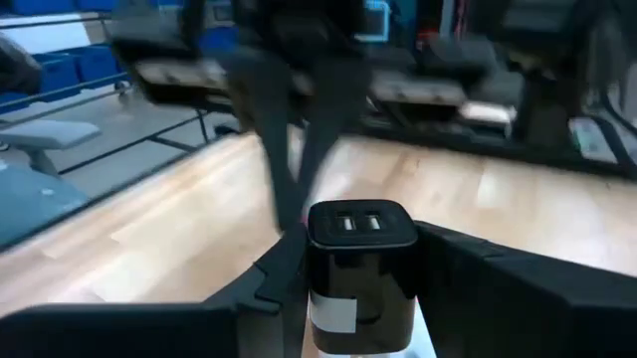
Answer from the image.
Give me the range from the camera to the point at (518, 220). Use centimetres. Number only. -> 26.0
Could you check if the point at (367, 245) is closer to the camera than 4 cm? Return a boolean. -> False
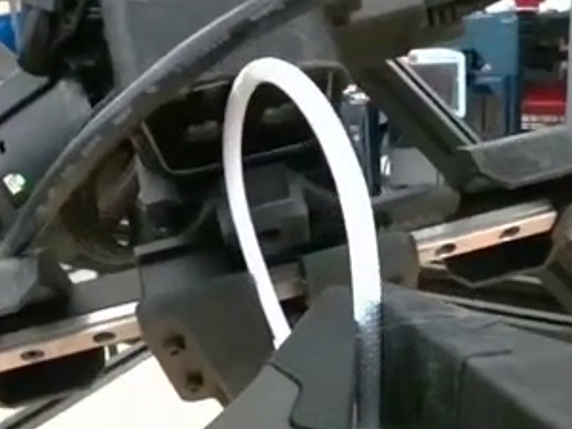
Give me the range from the camera to the point at (57, 354). Use centimetres. Number only. -> 16.3
Could you check if the point at (48, 122) is closer to the camera than 40 cm? Return a boolean. -> True
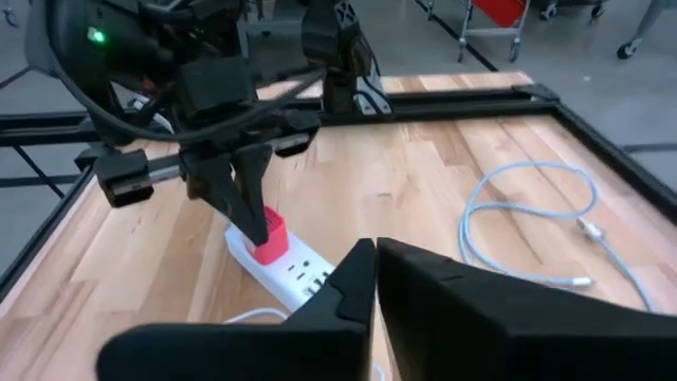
Give me the range from the camera to the point at (431, 171). Use centimetres. Number only. -> 47.7
Could you check if the point at (381, 111) is closer to the camera than 30 cm? Return a boolean. -> False
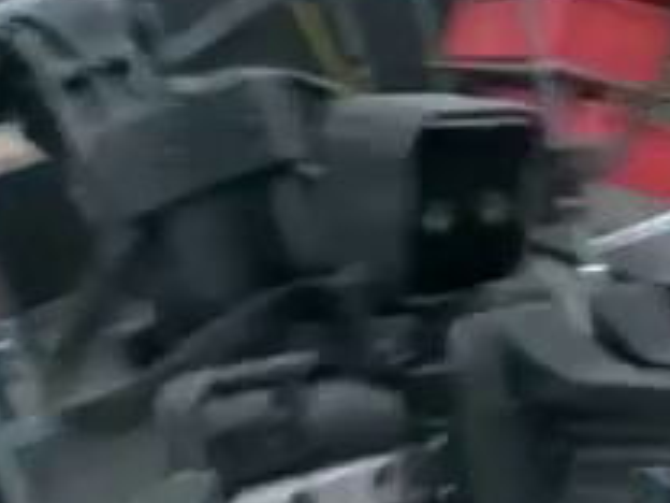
Give me the range from the camera to the point at (555, 104). Use centimetres. Number only. -> 298.7
Could you check if the point at (114, 146) is closer to the camera than 50 cm? Return a boolean. -> True
